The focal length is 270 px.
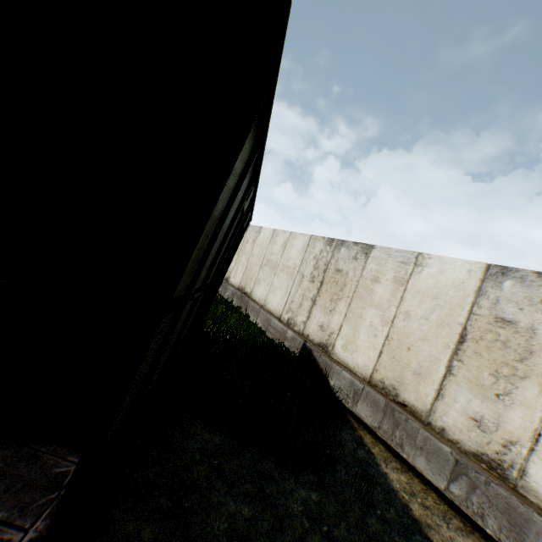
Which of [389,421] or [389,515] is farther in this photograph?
[389,421]

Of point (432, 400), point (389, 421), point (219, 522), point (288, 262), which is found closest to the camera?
point (219, 522)

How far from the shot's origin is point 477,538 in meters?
3.71

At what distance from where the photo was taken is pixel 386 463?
15.2 ft

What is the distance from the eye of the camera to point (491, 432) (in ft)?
12.9

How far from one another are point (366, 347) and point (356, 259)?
7.20ft

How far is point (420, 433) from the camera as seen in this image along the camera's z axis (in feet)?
15.2

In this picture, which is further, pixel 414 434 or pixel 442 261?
pixel 442 261

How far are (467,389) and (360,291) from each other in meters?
2.80

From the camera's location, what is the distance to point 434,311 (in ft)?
16.5

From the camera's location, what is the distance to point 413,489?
4.22 meters

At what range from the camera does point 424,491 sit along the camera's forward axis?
14.0 ft

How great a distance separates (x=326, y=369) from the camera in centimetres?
664

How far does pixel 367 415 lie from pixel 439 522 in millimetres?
1847

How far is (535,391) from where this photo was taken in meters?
3.70

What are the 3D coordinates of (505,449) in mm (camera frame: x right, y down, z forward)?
(3260, 2482, 3773)

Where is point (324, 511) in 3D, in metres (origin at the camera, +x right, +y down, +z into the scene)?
(0.64, 2.85, 3.21)

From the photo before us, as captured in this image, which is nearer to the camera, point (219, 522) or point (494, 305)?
point (219, 522)

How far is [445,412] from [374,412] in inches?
51.9

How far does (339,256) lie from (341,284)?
86 cm

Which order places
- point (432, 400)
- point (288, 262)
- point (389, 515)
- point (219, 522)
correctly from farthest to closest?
point (288, 262)
point (432, 400)
point (389, 515)
point (219, 522)

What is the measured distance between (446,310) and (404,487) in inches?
116

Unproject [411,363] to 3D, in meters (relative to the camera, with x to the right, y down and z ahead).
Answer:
(2.64, 1.75, 5.11)
